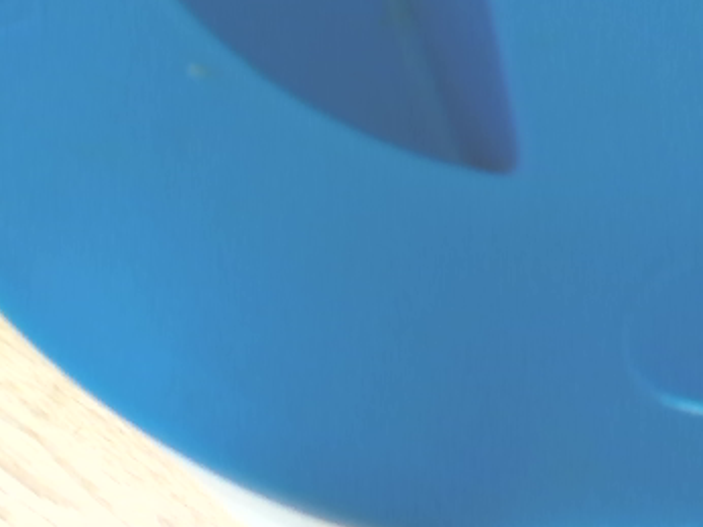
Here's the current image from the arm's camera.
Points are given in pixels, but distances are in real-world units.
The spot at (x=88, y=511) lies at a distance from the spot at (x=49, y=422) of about 41 mm.
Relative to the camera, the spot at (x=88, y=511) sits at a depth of 413 mm.
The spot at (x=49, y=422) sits 389 mm from the camera.
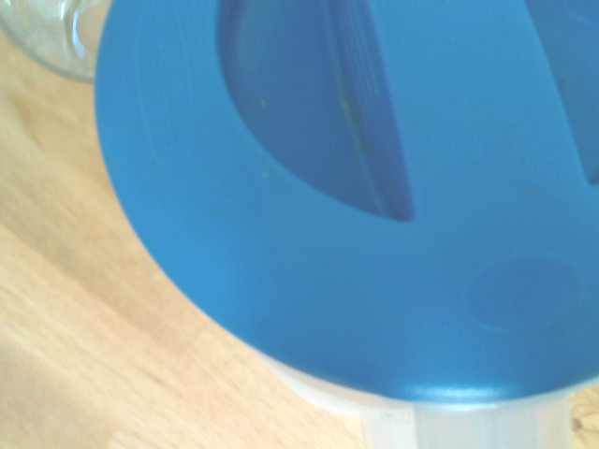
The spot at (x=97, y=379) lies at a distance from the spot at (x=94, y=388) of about 7 mm.
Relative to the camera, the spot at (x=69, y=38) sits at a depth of 348 mm.
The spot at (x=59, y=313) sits 370 mm from the camera.
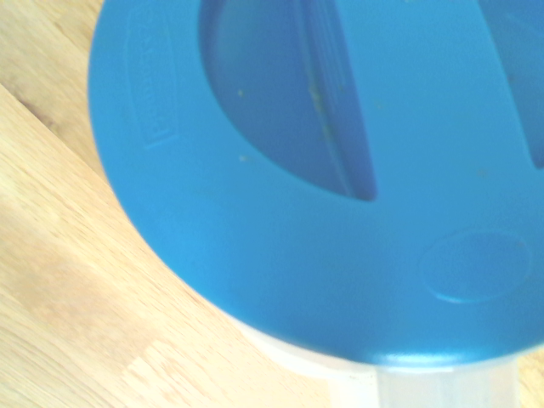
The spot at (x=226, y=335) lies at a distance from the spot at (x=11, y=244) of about 168 mm.
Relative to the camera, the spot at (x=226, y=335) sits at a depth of 405 mm.
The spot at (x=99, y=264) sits 370 mm from the camera.
